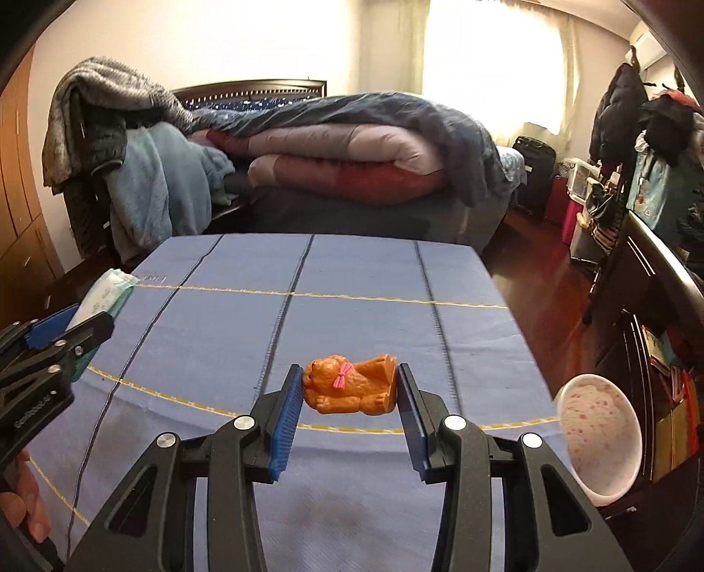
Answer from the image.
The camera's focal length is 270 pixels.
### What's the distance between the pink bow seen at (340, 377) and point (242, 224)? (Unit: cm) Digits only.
80.0

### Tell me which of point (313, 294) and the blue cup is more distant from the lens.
No blue cup in this image

